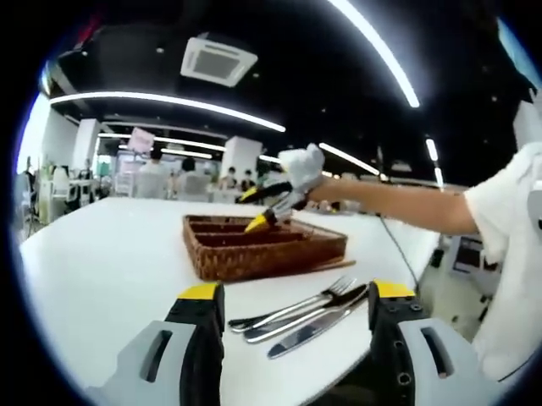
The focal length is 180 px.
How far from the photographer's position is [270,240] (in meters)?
0.38

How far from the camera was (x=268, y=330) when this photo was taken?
0.15m

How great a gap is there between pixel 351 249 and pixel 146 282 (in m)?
0.49

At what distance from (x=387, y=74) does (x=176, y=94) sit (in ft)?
12.13

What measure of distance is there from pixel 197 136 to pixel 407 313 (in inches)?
208.64

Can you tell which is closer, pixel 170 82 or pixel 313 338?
pixel 313 338

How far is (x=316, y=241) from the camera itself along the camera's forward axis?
34.7cm

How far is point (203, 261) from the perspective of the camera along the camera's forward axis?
0.712ft

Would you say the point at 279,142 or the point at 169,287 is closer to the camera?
the point at 169,287

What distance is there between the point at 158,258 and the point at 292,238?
29.3 cm

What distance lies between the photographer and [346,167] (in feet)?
15.23

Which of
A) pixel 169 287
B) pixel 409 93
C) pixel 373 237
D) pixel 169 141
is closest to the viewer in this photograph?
pixel 169 287

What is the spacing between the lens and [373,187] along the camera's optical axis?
0.34 metres

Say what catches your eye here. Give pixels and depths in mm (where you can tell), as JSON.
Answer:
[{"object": "bare forearm", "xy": [398, 201], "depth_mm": 311}, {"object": "counter", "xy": [110, 254]}, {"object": "short white sleeve", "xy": [508, 220]}]

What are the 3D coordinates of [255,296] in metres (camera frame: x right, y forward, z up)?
(-0.044, 0.213, -0.115)

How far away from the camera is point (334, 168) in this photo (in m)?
4.65

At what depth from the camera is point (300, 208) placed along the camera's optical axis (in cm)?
35.7

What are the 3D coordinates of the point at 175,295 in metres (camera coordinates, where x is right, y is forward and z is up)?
(-0.139, 0.169, -0.107)
